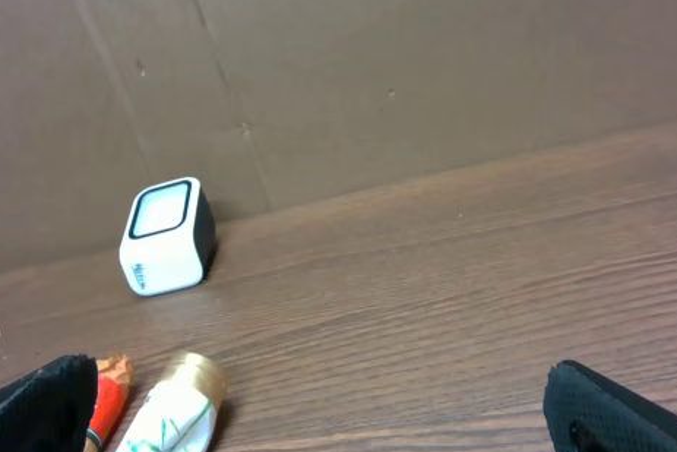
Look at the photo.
In this camera frame, the fingers aim at the white tube once they move down.
I need to move sideways to line up with the white tube, and the move is 0.093 m left.
For the fingertips to be even with the white tube, the arm must advance 0.129 m.
